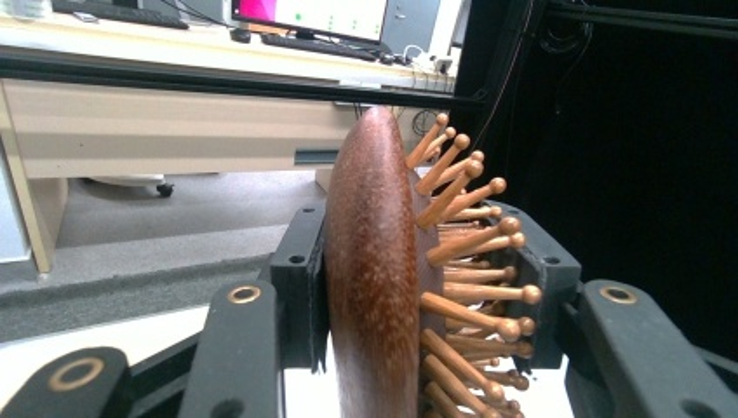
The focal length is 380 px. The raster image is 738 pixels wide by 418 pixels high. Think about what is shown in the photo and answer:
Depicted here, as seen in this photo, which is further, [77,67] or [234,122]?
[234,122]

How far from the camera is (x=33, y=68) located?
69.9 cm

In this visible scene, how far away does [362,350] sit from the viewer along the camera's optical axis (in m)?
0.07

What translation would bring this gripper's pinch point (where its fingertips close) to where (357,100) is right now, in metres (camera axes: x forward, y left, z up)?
(0.944, 0.040, 0.309)

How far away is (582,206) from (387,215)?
4.538 ft

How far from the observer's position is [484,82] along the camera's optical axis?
50.19 inches

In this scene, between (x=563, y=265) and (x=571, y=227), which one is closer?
(x=563, y=265)

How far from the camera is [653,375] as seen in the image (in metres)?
0.05

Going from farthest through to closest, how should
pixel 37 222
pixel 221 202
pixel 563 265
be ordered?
pixel 221 202 > pixel 37 222 > pixel 563 265

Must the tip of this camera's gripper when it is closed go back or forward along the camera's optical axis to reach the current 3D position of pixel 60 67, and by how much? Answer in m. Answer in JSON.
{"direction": "forward", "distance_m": 0.605}

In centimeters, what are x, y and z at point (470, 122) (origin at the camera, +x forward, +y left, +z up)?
(132.3, -36.0, 30.0)

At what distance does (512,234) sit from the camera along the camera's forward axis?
3.43 inches

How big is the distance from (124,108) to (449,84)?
1145 millimetres

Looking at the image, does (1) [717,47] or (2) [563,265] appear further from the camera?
(1) [717,47]

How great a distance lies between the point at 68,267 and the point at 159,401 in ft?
4.93

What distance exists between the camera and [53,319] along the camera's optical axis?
1046mm

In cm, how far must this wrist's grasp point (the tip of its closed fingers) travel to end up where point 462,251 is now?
2.6

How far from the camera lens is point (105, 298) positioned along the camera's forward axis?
1.14 m

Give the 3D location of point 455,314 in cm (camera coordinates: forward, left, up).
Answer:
(8.0, -1.9, -2.3)

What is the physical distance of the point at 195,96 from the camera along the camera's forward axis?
3.764 ft

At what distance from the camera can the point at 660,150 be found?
1033mm

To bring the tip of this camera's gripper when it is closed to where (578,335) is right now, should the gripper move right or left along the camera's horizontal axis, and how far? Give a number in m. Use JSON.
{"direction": "right", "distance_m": 0.030}

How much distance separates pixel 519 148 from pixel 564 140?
0.15 meters

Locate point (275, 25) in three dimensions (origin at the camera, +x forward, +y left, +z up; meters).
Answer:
(1.449, 0.357, 0.706)

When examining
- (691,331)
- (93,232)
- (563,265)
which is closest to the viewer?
(563,265)

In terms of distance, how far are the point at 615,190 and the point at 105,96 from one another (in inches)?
59.95

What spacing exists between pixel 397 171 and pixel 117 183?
74.11 inches
